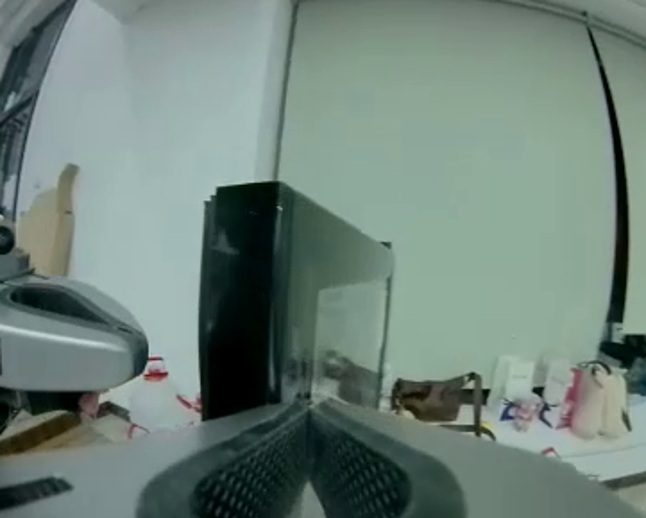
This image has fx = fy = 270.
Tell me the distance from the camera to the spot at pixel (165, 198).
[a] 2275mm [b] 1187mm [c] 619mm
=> [b]
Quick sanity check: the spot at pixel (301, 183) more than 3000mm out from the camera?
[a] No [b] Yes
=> [a]
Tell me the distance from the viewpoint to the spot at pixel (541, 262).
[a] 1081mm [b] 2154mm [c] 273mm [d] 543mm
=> [a]
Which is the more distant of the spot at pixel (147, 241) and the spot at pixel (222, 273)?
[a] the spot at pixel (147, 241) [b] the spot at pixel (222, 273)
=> [a]
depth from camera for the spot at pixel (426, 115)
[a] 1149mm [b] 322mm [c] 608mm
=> [a]
